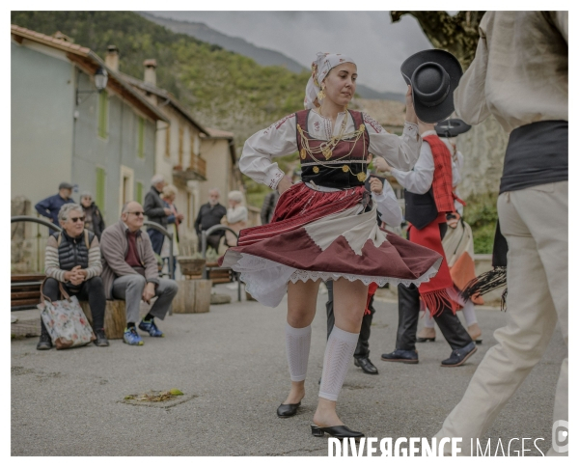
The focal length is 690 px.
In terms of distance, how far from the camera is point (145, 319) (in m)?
7.61

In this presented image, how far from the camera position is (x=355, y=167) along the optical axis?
3.78 metres

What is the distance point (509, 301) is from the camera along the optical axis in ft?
9.04

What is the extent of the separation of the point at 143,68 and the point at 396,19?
2092 inches

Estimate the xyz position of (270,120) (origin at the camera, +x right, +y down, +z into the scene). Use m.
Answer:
(-2.09, -12.60, 76.31)

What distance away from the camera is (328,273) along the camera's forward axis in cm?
346

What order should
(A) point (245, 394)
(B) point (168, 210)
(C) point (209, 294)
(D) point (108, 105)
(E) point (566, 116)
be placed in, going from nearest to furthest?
(E) point (566, 116) < (A) point (245, 394) < (C) point (209, 294) < (B) point (168, 210) < (D) point (108, 105)

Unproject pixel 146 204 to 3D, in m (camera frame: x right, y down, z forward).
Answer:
(-2.51, -0.52, 12.04)

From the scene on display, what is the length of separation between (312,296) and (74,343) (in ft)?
11.2

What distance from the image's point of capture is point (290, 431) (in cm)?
354

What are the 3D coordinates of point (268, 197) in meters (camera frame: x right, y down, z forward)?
(-0.36, -0.63, 11.91)

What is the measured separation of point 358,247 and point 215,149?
44331mm

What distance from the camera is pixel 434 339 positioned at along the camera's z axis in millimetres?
7258

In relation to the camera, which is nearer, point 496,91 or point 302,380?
point 496,91

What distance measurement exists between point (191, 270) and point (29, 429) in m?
7.32

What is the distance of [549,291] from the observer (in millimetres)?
2639

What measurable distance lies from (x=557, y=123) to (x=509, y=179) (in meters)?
0.28

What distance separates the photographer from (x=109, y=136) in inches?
1041

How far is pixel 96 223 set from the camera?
11922 millimetres

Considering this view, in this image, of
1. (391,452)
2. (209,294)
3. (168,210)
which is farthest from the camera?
(168,210)

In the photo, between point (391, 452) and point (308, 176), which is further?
point (308, 176)

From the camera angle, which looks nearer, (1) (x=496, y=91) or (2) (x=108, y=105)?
(1) (x=496, y=91)

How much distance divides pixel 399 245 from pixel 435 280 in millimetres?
1920
